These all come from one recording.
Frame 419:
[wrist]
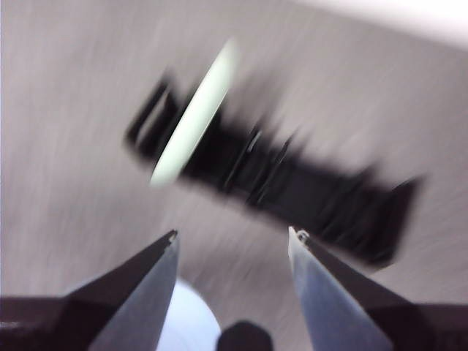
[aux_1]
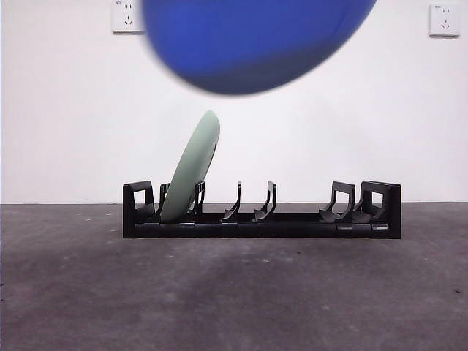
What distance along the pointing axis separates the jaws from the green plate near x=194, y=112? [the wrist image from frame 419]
~24.5 cm.
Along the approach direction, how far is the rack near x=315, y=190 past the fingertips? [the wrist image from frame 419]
~34.6 cm.
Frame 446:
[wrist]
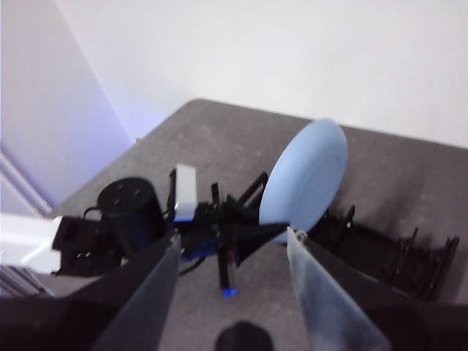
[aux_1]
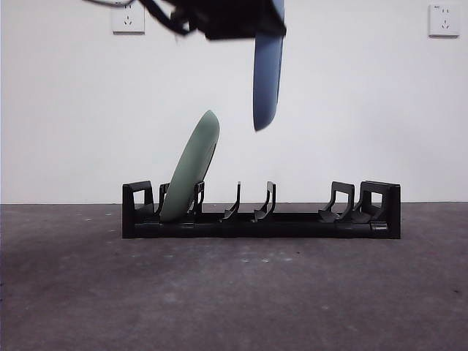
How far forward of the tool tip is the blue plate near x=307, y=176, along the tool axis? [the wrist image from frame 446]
~28.3 cm.
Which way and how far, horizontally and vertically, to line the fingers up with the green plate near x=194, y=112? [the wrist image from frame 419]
Left: 4.9 cm and up: 0.5 cm.
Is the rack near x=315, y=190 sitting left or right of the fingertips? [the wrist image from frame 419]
Right.
